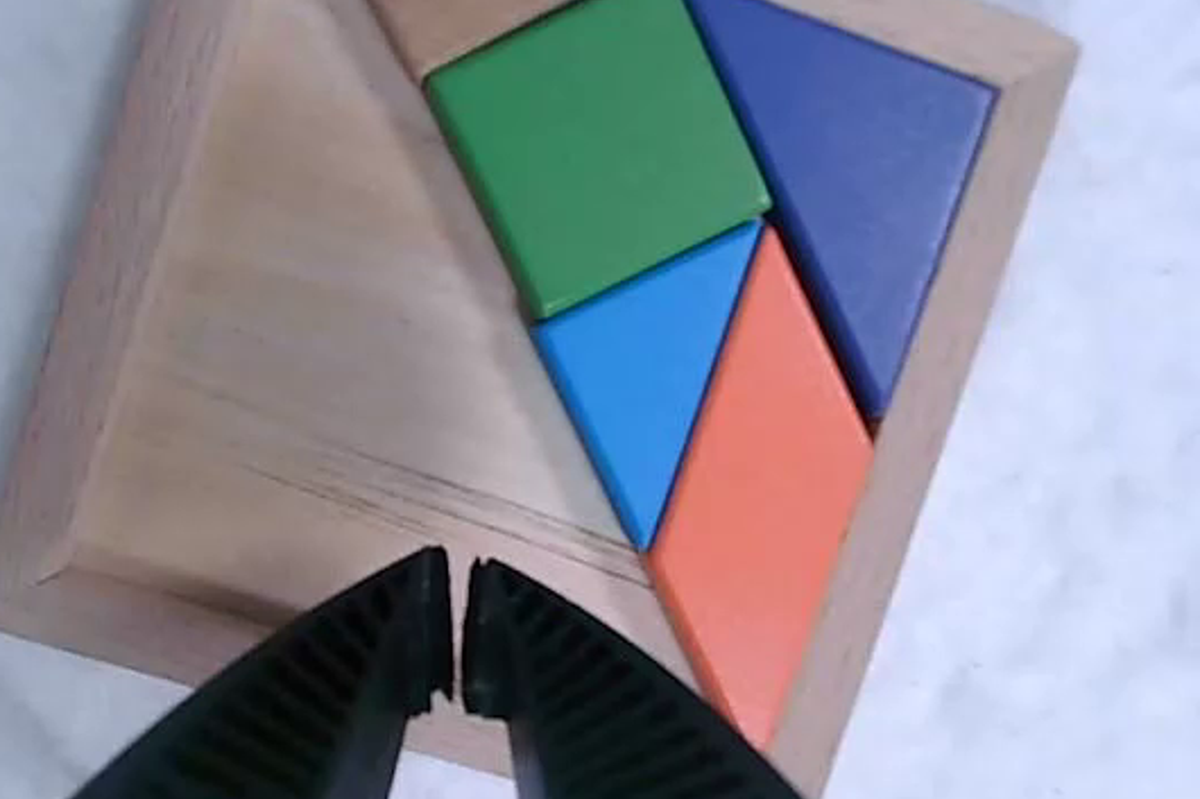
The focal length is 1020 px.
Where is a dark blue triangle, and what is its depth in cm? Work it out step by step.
Position in the image: (859, 132)
Endpoints: (775, 198), (987, 113)
Size in pixels = sqrt((987 - 775)**2 + (198 - 113)**2) = 228 px
Physical size ~ 3.1 cm
Distance = focal length * physical size / size in pixels = 1020 * 3.1 / 228 = 13.9 cm
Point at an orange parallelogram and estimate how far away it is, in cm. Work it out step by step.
Position in the image: (768, 494)
Endpoints: (685, 460), (850, 518)
Size in pixels = sqrt((850 - 685)**2 + (518 - 460)**2) = 175 px
Physical size ~ 2.4 cm
Distance = focal length * physical size / size in pixels = 1020 * 2.4 / 175 = 14.0 cm
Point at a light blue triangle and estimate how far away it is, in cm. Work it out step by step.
Position in the image: (653, 370)
Endpoints: (538, 328), (704, 387)
Size in pixels = sqrt((704 - 538)**2 + (387 - 328)**2) = 176 px
Physical size ~ 2.4 cm
Distance = focal length * physical size / size in pixels = 1020 * 2.4 / 176 = 13.9 cm
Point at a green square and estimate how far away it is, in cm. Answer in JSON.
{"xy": [601, 132], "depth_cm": 13.3}
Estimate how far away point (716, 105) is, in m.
0.134
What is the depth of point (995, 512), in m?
0.151
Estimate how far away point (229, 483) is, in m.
0.140
